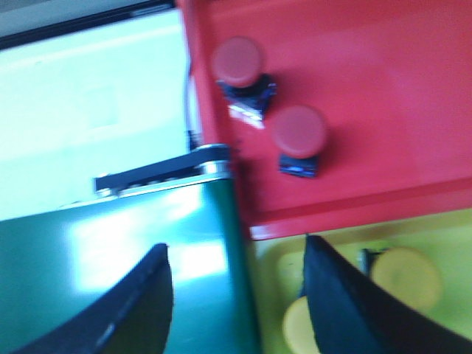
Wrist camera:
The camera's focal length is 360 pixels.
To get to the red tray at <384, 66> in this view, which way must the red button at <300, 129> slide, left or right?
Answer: Right.
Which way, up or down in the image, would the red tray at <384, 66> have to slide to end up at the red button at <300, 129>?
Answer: Down.
